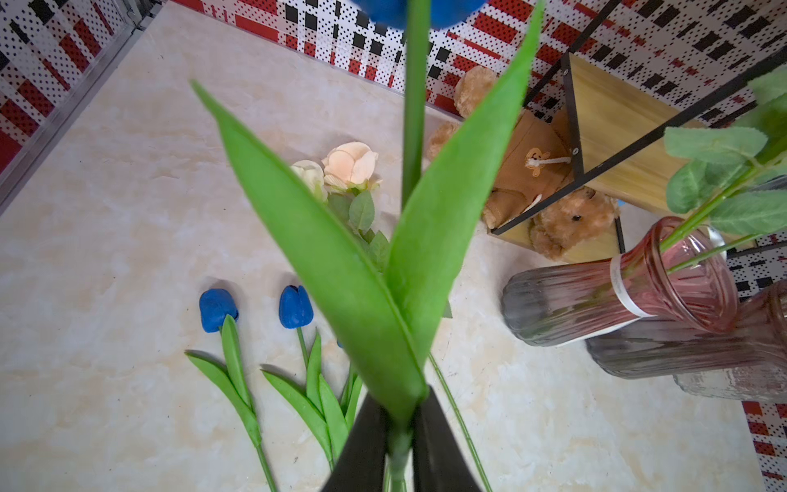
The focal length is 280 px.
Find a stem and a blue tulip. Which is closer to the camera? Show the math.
Stem: pixel (452, 402), depth ≈ 35.0 cm
Blue tulip: pixel (217, 303), depth ≈ 28.9 cm
Comparison: 28.9 < 35.0
Answer: blue tulip
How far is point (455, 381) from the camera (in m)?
0.363
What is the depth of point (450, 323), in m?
0.387
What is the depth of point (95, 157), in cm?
32.2
